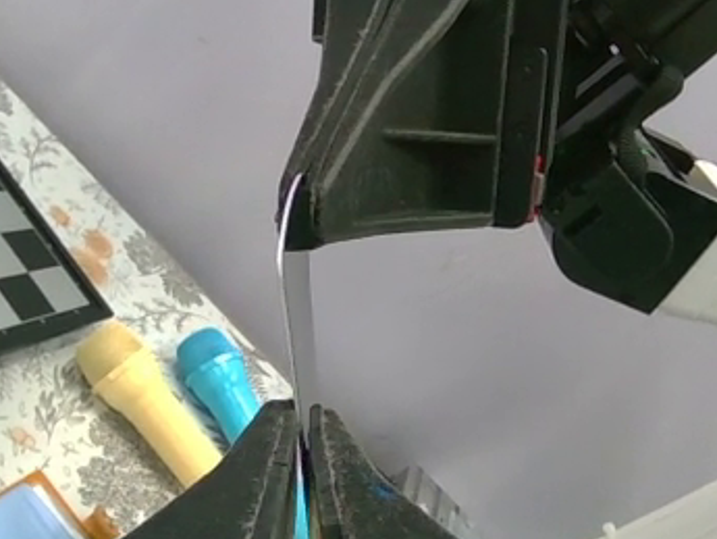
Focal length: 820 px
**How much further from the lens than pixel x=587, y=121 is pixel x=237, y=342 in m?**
0.439

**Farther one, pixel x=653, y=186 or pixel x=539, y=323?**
pixel x=539, y=323

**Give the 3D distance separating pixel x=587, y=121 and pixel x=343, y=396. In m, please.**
0.554

